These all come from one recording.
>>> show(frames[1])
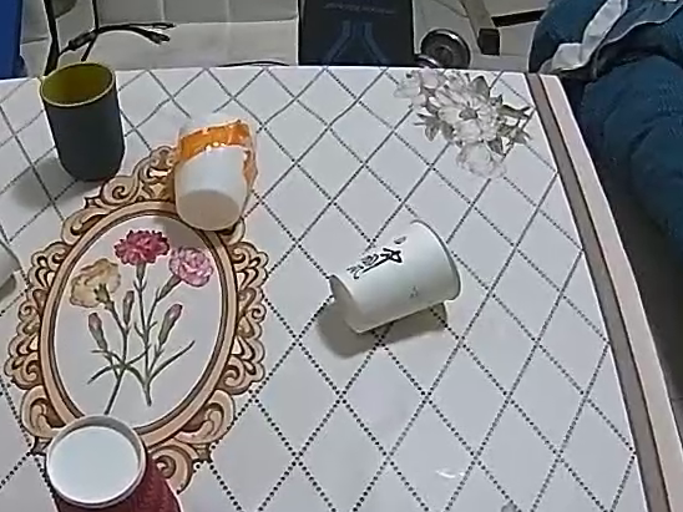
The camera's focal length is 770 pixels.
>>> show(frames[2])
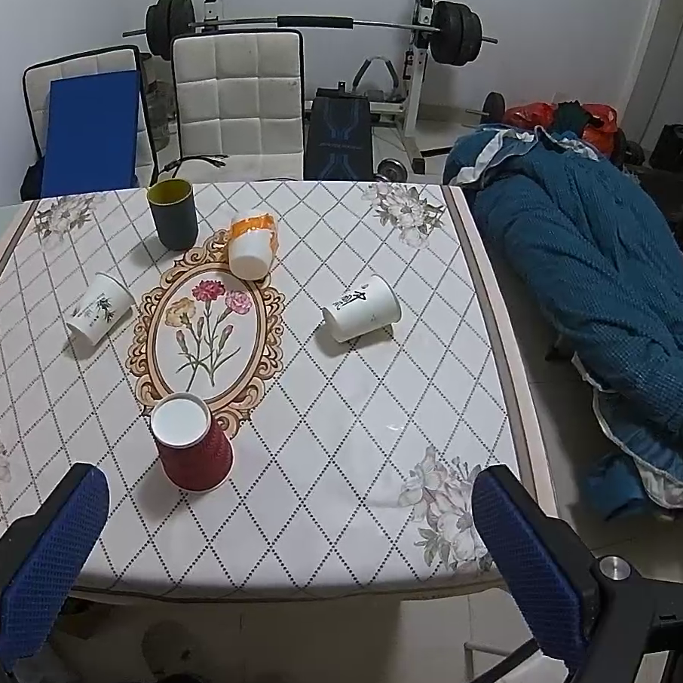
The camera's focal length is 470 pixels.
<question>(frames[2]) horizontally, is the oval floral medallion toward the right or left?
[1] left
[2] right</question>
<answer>1</answer>
